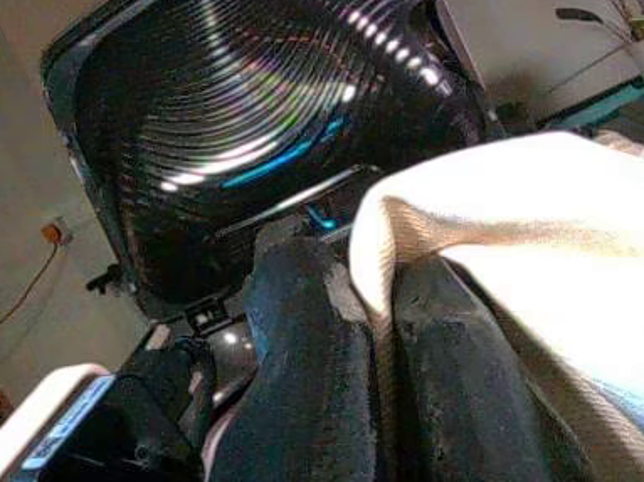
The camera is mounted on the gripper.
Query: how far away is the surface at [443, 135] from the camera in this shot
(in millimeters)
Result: 687 mm or so.
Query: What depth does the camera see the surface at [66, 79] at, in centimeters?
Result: The camera is 77.1 cm from the surface at [66, 79].
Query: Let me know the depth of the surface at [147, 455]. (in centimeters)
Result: I'd say 16.3 cm.
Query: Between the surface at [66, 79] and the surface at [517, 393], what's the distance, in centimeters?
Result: They're about 79.5 cm apart.
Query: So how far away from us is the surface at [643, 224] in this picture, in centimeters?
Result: Looks like 8.1 cm.
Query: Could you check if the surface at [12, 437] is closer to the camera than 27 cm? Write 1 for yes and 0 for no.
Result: 1
